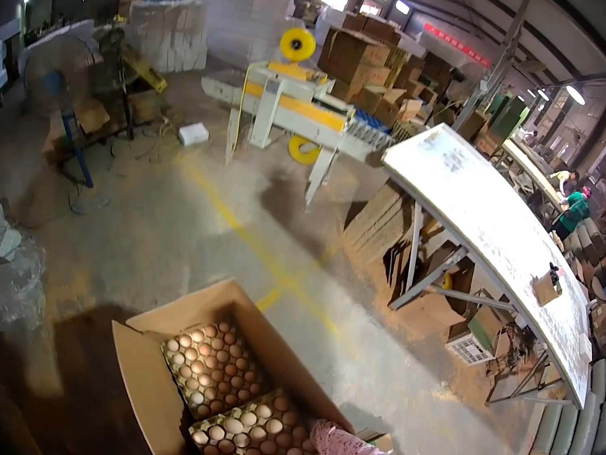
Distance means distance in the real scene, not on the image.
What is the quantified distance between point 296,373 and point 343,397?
86.6cm

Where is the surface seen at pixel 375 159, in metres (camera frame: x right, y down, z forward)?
(0.436, -0.405, 1.426)

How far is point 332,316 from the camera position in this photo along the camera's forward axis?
1.37 meters

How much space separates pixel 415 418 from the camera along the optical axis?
1.08 m

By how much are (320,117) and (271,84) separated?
13.81 inches

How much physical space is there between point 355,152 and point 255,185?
791mm

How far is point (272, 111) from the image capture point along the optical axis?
139.3cm

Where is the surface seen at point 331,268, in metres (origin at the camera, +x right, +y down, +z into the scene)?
(0.174, 0.251, 1.520)

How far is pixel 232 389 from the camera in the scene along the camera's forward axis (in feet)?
2.25

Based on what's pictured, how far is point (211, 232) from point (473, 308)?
1.99 meters

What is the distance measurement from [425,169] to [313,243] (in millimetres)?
834

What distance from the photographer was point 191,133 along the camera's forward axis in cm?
203.2

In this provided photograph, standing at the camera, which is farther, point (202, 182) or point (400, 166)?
point (202, 182)

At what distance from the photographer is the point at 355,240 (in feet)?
5.46

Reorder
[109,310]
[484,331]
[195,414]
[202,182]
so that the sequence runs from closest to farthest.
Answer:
[195,414]
[109,310]
[484,331]
[202,182]

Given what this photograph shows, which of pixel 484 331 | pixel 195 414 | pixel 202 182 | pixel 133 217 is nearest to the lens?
pixel 195 414

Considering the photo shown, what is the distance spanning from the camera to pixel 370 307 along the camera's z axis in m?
1.48

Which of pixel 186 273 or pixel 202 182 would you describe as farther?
pixel 202 182

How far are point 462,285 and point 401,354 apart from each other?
0.61 meters

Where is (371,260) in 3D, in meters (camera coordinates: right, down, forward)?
(0.452, 0.220, 1.606)

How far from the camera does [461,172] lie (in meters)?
1.37

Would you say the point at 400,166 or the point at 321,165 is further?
the point at 321,165

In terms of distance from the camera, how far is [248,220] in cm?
164.2
